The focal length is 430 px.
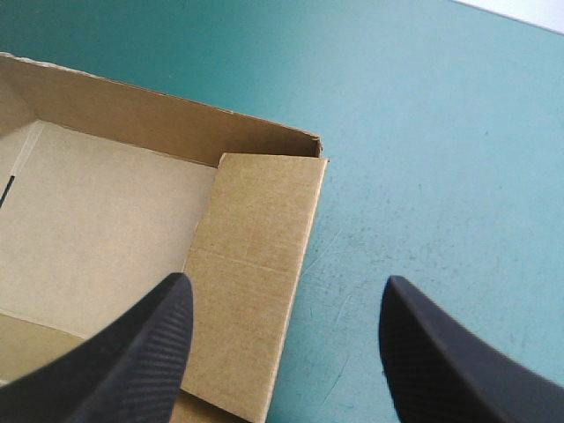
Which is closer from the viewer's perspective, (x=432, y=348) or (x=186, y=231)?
(x=432, y=348)

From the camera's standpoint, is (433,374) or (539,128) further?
(539,128)

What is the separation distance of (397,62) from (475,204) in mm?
165

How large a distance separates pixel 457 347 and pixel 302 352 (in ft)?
1.031

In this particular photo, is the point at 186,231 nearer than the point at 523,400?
No

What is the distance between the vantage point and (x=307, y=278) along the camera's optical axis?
395mm

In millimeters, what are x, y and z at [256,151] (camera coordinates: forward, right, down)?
(362, -21, -33)

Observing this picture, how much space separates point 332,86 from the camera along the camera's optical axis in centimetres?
44.8

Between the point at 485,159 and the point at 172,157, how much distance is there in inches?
11.97

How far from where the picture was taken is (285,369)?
37.3 cm

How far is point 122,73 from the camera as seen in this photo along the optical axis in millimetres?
451

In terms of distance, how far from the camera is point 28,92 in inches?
15.15

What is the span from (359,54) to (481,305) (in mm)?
272

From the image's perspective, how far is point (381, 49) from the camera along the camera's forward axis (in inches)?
18.08

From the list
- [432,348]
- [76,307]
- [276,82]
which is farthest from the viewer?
[276,82]

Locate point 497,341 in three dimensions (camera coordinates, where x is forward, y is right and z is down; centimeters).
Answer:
(38.1, 18.8, 13.0)

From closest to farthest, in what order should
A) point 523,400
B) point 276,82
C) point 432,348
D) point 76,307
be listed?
1. point 523,400
2. point 432,348
3. point 76,307
4. point 276,82

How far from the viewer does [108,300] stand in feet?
1.263

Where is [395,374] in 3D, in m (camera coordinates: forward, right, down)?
(0.108, 0.028, 0.045)

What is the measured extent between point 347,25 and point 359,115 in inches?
4.12

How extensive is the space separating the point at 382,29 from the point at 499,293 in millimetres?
287

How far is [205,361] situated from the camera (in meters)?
0.272

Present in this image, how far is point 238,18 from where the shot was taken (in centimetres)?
47.0
